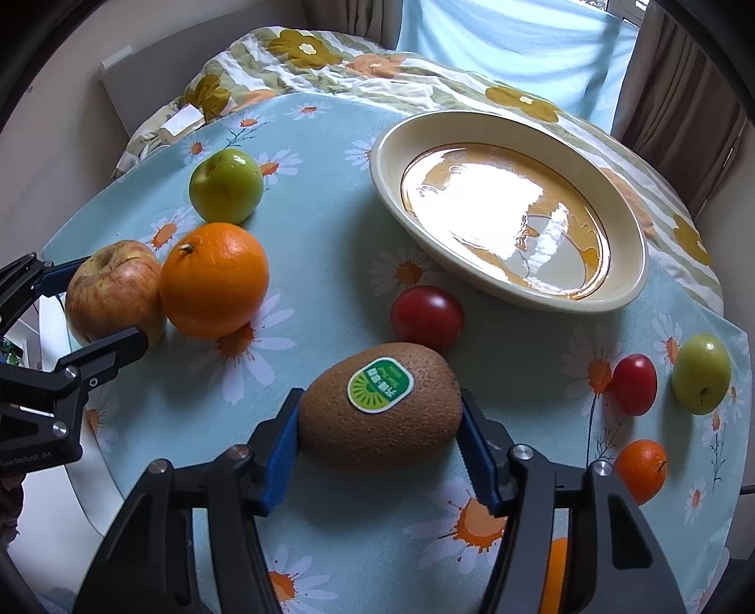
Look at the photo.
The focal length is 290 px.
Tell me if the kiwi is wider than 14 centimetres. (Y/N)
N
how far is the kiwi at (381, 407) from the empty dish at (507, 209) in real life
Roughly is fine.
16 centimetres
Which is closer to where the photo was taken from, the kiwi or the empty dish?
The kiwi
